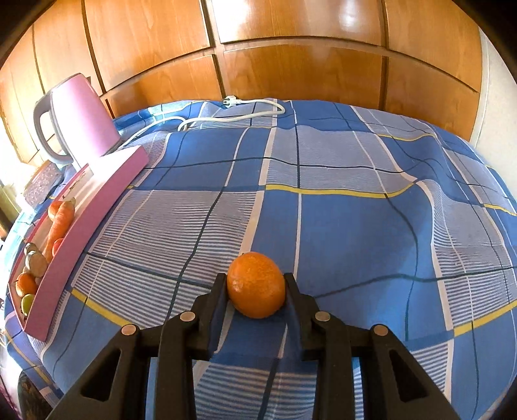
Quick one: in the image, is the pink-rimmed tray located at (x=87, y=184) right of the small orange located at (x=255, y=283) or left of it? left
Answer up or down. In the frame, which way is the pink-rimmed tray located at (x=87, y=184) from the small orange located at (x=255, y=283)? up
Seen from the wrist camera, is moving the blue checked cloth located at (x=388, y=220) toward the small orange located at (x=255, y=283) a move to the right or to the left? left
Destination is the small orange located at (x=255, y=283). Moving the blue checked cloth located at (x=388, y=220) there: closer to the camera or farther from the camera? closer
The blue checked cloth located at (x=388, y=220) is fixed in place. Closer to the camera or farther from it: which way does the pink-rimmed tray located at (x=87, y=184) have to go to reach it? closer
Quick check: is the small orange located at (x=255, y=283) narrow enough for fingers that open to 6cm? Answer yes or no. Yes
